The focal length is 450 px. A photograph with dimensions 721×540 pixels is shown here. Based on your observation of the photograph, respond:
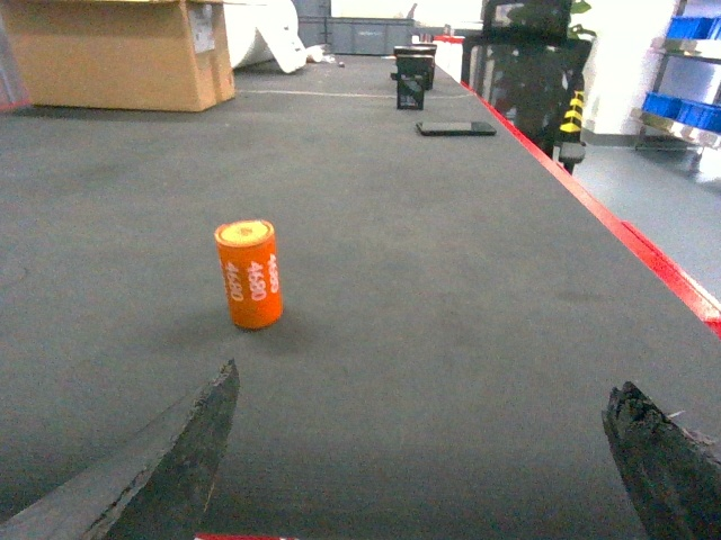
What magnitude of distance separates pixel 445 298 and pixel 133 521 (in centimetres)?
37.7

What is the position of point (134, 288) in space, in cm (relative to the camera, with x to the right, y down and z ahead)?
(-22.2, 0.8, 43.0)

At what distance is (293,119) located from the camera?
43.65 inches

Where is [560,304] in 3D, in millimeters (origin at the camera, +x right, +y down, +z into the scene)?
(180, 23, 424)

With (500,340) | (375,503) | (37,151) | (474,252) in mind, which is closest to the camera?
(375,503)

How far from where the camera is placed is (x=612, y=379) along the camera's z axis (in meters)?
0.340

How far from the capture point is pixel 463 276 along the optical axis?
46.3 centimetres

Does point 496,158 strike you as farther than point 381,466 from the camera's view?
Yes

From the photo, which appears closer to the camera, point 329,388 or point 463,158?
point 329,388

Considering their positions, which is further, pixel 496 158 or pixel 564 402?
pixel 496 158

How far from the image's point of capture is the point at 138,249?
0.501 metres

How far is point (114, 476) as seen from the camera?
0.222ft

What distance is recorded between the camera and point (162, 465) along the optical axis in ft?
0.232

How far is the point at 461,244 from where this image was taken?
0.529 metres

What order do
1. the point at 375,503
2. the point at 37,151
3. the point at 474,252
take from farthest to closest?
the point at 37,151
the point at 474,252
the point at 375,503

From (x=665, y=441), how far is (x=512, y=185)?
27.38 inches

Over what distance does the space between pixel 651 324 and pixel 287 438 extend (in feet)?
1.078

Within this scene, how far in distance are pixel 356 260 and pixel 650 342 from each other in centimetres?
28.2

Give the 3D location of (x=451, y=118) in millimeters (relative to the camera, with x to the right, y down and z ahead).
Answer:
(211, -411, 1150)

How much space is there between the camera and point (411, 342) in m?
0.369

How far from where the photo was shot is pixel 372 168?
787 mm

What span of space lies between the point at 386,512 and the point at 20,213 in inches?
23.74

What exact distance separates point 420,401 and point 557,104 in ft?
5.964
